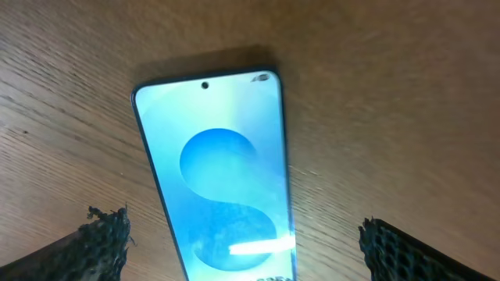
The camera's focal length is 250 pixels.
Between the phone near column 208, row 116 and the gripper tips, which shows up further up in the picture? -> the phone near column 208, row 116
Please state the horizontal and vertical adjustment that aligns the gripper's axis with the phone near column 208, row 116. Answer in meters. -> left by 0.021 / up by 0.025
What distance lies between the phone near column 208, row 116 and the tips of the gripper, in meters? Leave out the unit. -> 0.063
